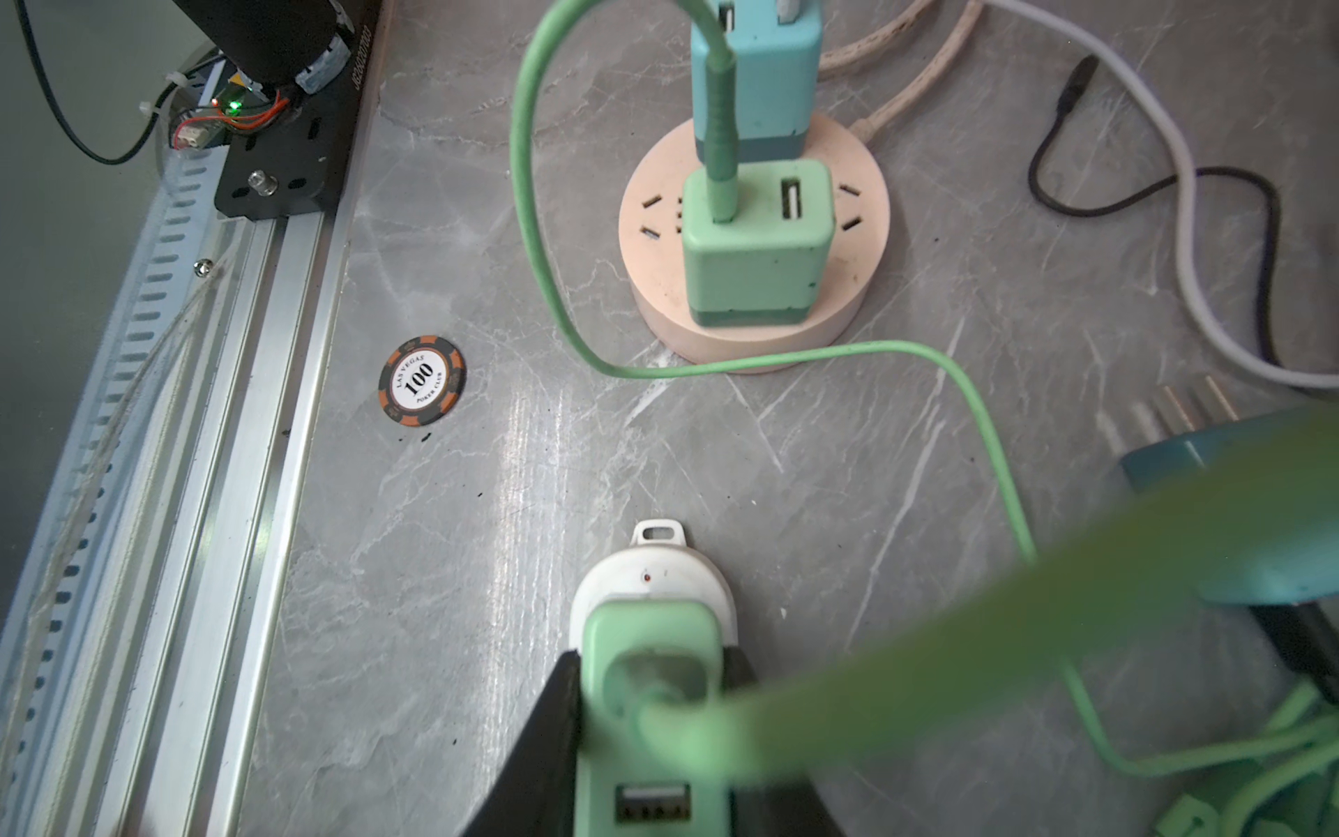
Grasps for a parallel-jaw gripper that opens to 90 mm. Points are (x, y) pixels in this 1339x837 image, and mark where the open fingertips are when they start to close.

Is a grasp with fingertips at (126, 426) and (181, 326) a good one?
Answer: No

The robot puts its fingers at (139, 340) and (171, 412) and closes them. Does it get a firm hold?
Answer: No

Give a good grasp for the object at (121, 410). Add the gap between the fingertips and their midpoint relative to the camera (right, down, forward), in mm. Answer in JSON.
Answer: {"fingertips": [[135, 366], [174, 384]], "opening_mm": 29, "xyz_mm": [-251, -13, 236]}

